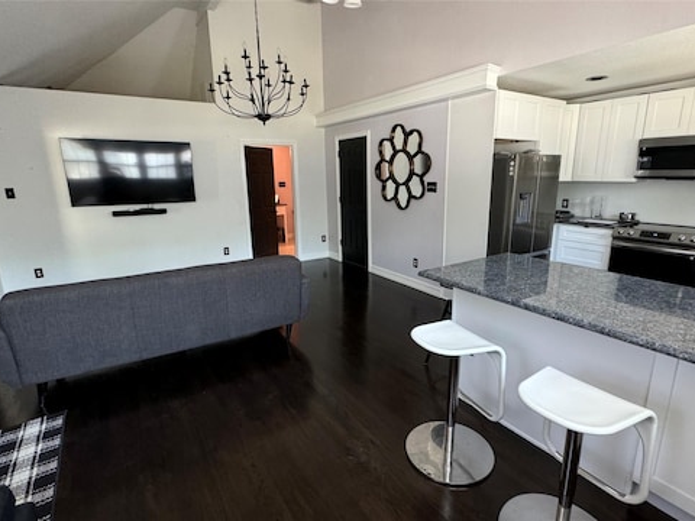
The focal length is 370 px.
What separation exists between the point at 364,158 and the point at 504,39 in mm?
2466

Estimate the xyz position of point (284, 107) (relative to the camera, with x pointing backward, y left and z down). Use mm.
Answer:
(-5623, 947, -2317)

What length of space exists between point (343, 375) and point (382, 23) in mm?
4204

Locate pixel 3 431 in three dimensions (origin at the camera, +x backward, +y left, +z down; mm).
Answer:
(-2284, 2068, 1034)

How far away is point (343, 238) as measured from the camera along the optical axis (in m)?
6.21

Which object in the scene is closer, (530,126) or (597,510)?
(597,510)

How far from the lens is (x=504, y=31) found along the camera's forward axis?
3.16 m

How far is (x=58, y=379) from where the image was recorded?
272 centimetres

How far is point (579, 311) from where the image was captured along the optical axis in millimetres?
1551

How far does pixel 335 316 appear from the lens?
155 inches

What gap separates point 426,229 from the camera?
177 inches

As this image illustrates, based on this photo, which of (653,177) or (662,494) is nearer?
(662,494)

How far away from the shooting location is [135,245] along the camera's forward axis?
5085 mm

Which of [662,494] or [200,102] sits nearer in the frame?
[662,494]

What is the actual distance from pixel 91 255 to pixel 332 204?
11.4 feet

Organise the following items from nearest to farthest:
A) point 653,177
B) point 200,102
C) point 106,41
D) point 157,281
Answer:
point 157,281 → point 653,177 → point 106,41 → point 200,102

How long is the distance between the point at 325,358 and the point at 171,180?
3453 millimetres

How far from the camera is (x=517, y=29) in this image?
3048 millimetres

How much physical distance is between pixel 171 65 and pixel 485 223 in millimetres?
5613

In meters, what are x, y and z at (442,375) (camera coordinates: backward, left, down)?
(-2.76, -0.72, 0.87)

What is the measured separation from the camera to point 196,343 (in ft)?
9.30

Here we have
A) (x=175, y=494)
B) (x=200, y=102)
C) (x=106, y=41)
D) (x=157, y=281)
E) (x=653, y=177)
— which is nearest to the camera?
(x=175, y=494)

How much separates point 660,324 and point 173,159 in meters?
5.25
